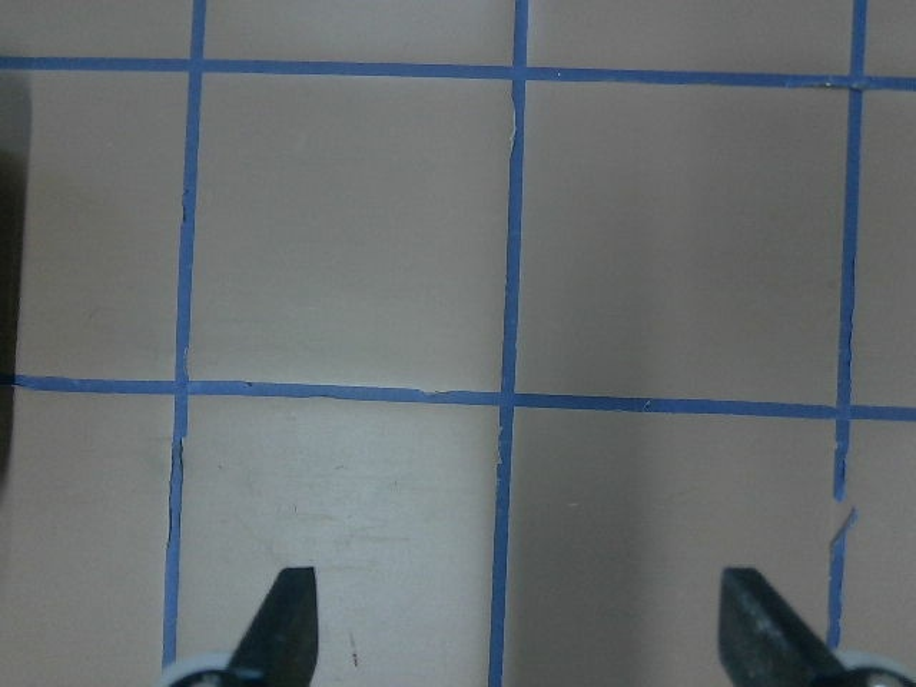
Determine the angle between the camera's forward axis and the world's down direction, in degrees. 2
